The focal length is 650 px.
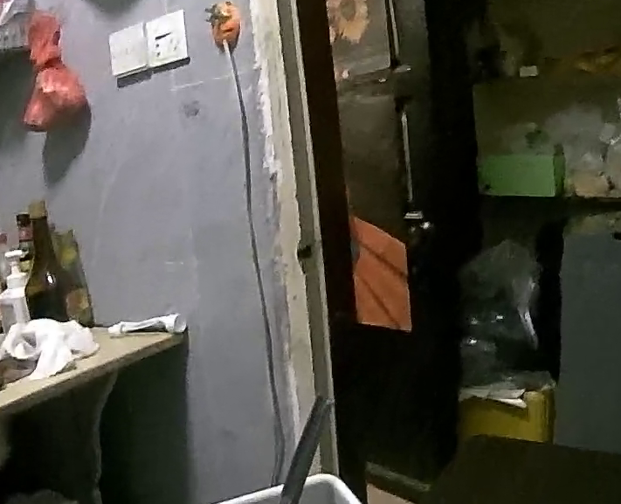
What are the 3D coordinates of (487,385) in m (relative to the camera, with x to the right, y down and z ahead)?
(0.508, 0.365, 1.774)

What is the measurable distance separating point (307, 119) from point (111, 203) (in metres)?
0.427

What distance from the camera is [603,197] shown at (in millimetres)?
1896

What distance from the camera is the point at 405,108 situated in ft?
5.707

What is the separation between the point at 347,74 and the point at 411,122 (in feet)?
0.820

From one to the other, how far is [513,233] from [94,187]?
1361 millimetres

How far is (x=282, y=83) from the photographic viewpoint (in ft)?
3.387

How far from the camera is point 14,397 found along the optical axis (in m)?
0.887

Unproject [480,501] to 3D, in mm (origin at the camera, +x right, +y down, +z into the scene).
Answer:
(149, 208, 512)

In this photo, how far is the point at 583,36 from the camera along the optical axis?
1.882 metres

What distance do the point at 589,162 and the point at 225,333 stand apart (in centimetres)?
140.7

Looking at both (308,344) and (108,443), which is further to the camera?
(108,443)

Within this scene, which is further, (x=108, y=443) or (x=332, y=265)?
(x=108, y=443)

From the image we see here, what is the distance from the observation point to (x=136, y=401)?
125.8 cm

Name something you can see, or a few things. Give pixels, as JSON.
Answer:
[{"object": "fork", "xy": [304, 473]}]

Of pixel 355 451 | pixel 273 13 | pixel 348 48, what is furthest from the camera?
pixel 348 48

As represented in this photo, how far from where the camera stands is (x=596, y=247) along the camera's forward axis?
3.771 ft

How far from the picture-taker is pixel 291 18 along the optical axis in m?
1.036
